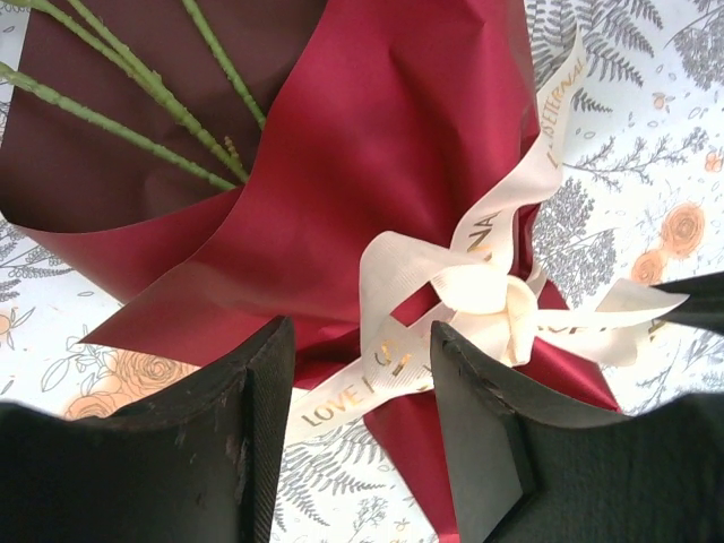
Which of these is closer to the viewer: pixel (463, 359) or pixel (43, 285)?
pixel (463, 359)
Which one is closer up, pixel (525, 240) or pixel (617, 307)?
pixel (617, 307)
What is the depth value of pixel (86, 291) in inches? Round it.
9 inches
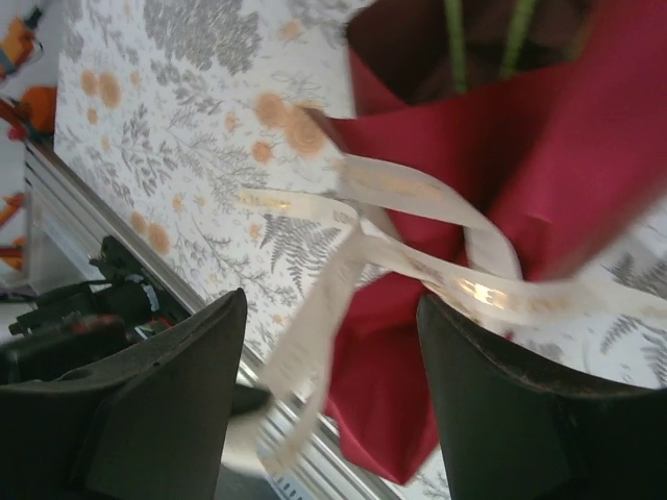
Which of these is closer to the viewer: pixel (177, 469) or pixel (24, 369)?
pixel (177, 469)
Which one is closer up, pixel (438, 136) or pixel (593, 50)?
pixel (593, 50)
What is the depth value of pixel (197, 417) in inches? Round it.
4 inches
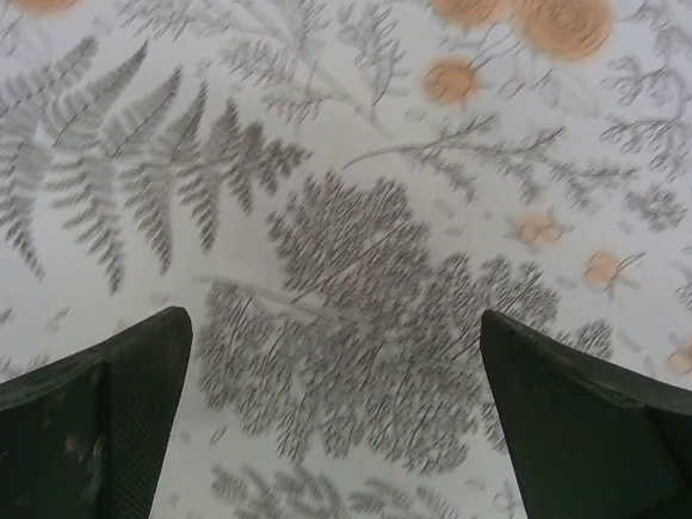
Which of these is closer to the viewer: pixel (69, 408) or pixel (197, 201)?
pixel (69, 408)
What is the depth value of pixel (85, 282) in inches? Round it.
7 inches
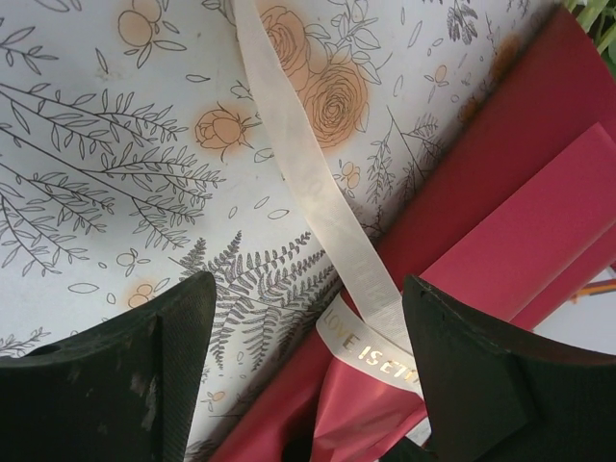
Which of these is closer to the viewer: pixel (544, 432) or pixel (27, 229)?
pixel (544, 432)
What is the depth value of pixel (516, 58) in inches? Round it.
10 inches
